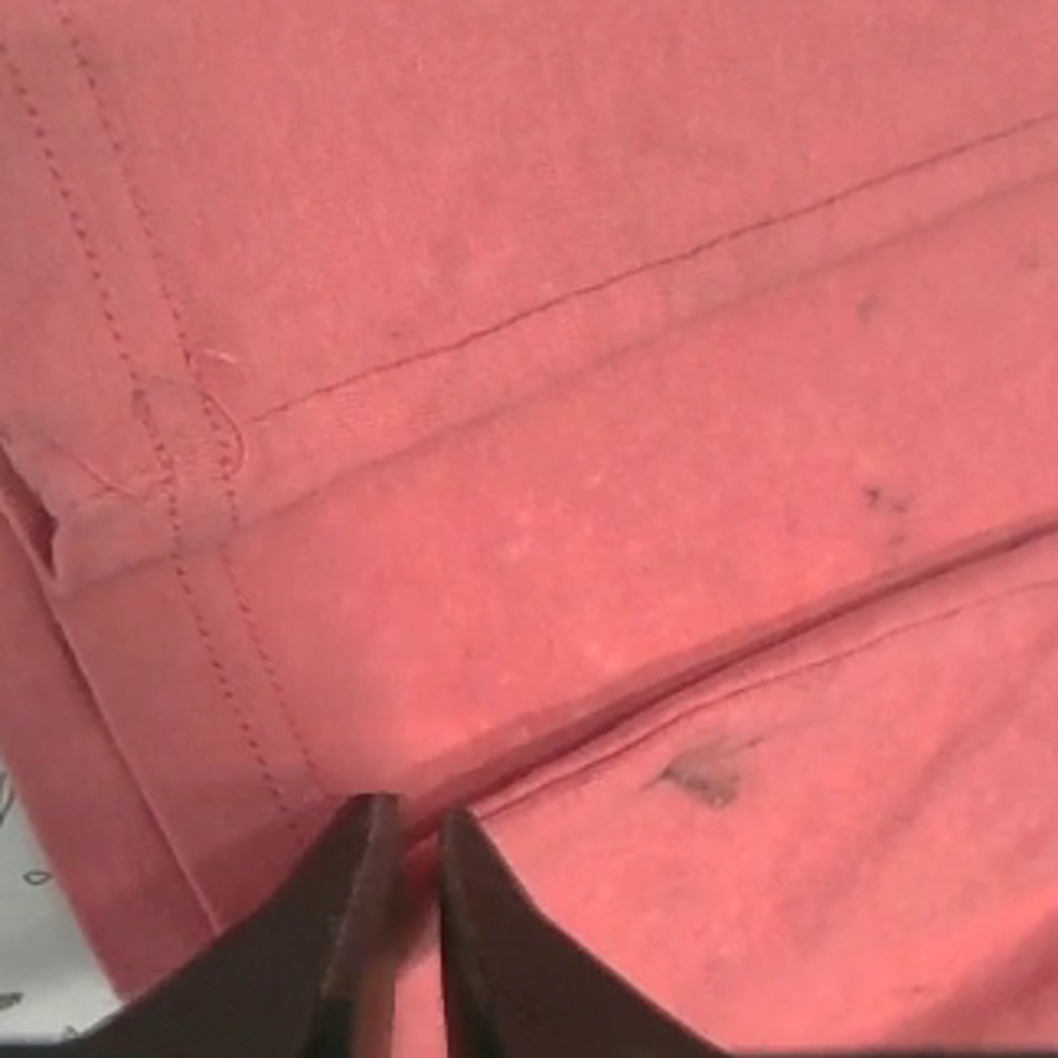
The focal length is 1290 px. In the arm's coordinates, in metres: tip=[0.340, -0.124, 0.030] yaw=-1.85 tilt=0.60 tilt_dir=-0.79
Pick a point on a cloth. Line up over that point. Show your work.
Cloth: pixel (808, 396)
Spot straight below the gripper: (381, 784)
Gap right in the picture ≈ 0.056 m
Gap up in the picture ≈ 0.045 m
Picture right, in the arm's axes = (cos(yaw), sin(yaw)) = (cos(-1.85), sin(-1.85)) = (-0.276, -0.961)
Picture up, in the arm's axes = (-sin(yaw), cos(yaw)) = (0.961, -0.276)
Move = gap right · picture right + gap up · picture up = 0.056 · (-0.276, -0.961) + 0.045 · (0.961, -0.276) = (0.028, -0.066) m
Target = tip + move = (0.340, -0.124) + (0.028, -0.066) = (0.368, -0.190) m
Distance to move = √(0.028² + (-0.066)²) = 0.072 m
Lined up before moving (within 0.02 m)? 0.072 ≥ 0.02, so no
